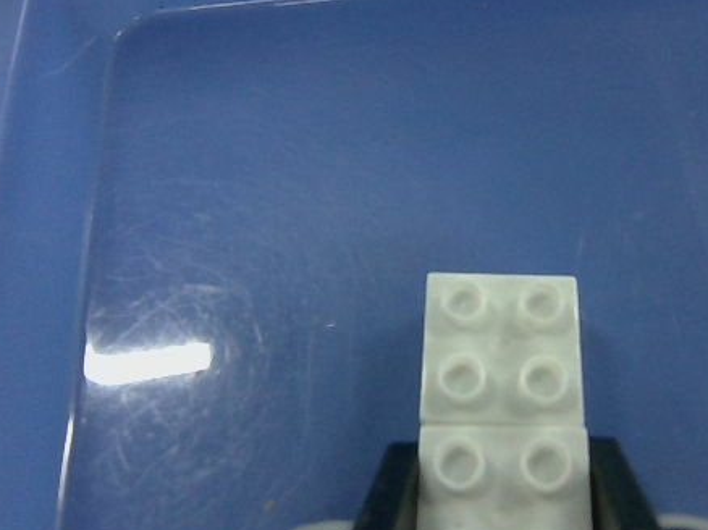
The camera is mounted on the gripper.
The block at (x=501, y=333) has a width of 3.1 centimetres.
